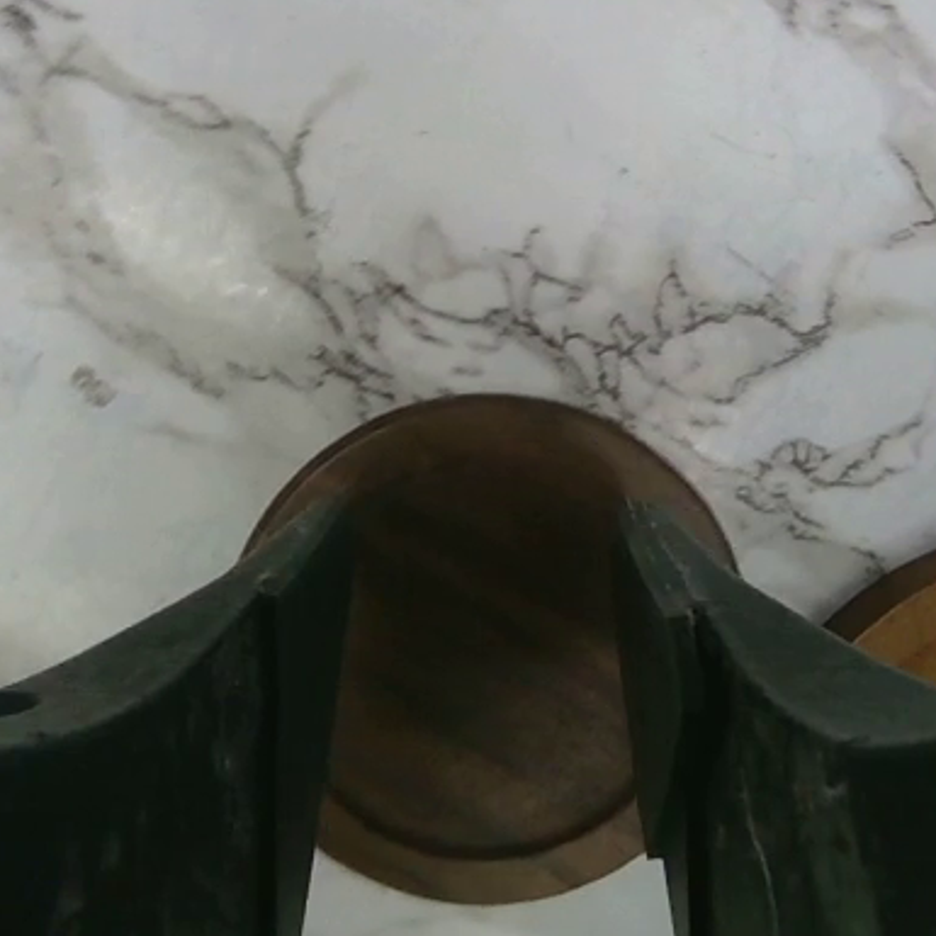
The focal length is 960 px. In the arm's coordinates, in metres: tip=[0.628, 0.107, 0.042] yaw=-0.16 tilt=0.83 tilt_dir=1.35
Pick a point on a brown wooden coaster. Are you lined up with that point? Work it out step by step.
Brown wooden coaster: at (480, 788)
Where the gripper would land if lowered vertically: (478, 504)
Offset right in the picture ~ -0.001 m
Offset up in the picture ~ -0.050 m
Picture right, in the arm's axes = (cos(yaw), sin(yaw)) = (cos(-0.16), sin(-0.16)) = (0.987, -0.159)
Picture up, in the arm's axes = (-sin(yaw), cos(yaw)) = (0.159, 0.987)
Move = offset right * picture right + offset up * picture up = -0.001 * (0.987, -0.159) + (-0.050) * (0.159, 0.987) = (-0.009, -0.049) m
Target = tip + move = (0.628, 0.107) + (-0.009, -0.049) = (0.619, 0.058) m
Length of the move = sqrt((-0.009)**2 + (-0.049)**2) = 0.050 m
Lined up (within 0.02 m)? 0.050 >= 0.02, so no
